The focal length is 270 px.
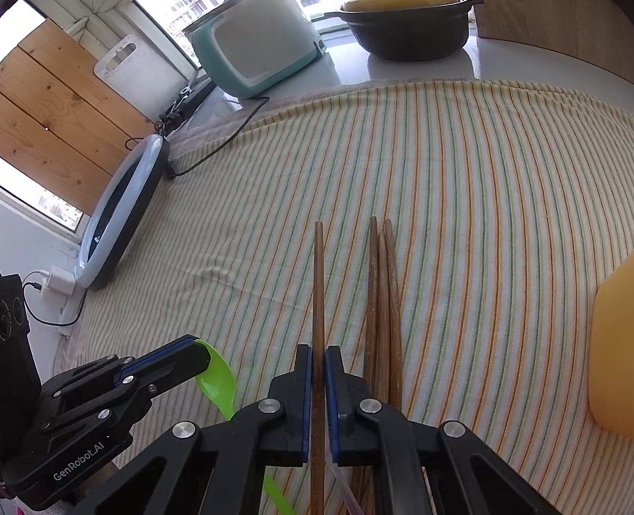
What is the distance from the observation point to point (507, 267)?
12.8 centimetres

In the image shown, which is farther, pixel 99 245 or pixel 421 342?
pixel 99 245

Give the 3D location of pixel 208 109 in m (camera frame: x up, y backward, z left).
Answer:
(0.256, -0.391, 0.182)

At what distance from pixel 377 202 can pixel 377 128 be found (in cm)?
7.9

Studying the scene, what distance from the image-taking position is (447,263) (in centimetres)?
14.4

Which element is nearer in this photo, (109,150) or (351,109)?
(351,109)

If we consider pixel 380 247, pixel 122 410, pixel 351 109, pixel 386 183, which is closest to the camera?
pixel 122 410

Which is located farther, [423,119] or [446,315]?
[423,119]

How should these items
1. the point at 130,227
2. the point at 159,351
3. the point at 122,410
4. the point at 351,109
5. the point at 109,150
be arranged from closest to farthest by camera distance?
the point at 122,410 → the point at 159,351 → the point at 351,109 → the point at 130,227 → the point at 109,150

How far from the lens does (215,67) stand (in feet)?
0.85

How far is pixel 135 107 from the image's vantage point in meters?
0.41

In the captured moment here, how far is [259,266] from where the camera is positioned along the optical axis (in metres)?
0.20

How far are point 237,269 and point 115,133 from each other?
46.5 centimetres

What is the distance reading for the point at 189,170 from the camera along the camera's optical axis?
0.925ft

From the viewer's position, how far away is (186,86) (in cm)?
48.4

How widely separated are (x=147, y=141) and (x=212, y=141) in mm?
129

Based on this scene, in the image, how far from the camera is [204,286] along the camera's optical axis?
210 millimetres

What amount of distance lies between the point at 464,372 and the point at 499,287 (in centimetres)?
5.1

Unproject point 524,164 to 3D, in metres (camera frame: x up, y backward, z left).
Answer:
(0.070, -0.146, -0.149)

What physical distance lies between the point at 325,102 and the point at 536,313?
0.836ft

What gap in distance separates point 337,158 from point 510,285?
15.7 centimetres

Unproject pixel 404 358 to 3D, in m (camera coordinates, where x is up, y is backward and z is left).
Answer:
(-0.053, -0.133, -0.047)

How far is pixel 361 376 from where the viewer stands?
0.450 ft
